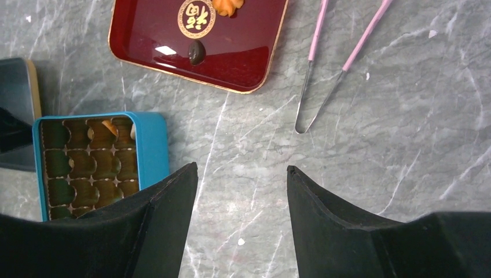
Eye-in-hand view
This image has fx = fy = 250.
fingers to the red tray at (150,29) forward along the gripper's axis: 10.3 inches.
